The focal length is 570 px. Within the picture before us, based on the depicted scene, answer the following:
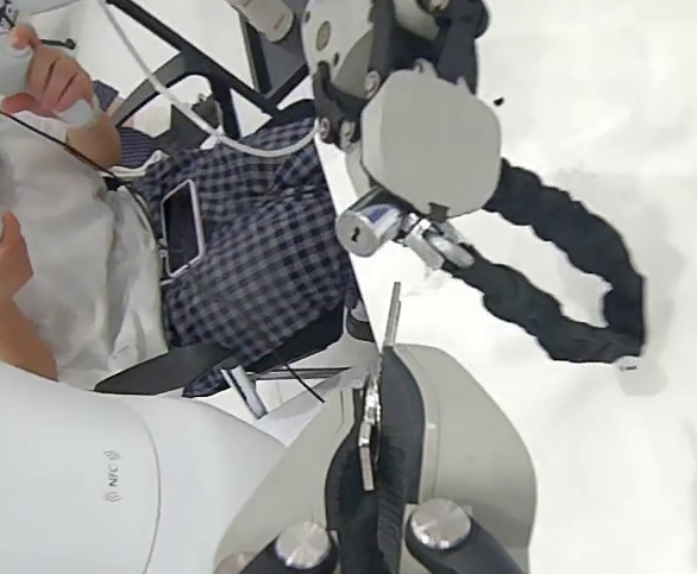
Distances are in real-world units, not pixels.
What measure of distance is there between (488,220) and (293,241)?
32.1 cm

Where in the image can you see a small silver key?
[393,323]

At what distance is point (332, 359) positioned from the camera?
0.997 metres

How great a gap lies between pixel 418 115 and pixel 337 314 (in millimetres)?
657

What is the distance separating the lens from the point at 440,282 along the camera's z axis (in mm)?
564

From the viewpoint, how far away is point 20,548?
0.339 metres

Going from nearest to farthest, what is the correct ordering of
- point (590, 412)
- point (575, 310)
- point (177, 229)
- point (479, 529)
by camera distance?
1. point (479, 529)
2. point (590, 412)
3. point (575, 310)
4. point (177, 229)

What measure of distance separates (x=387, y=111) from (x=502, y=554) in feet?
0.519

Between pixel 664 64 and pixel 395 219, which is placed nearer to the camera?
pixel 395 219

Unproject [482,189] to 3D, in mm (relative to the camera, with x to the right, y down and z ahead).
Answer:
(49, -36, 220)

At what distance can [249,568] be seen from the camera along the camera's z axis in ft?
0.250

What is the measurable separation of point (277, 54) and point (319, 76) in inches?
43.93

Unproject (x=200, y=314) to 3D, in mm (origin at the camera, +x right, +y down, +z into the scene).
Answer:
(-224, 42, 856)

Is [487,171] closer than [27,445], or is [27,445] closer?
[487,171]

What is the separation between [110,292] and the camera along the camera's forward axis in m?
0.880

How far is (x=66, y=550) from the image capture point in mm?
358

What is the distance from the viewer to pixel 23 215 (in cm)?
82.1

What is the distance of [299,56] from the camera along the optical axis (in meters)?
1.227
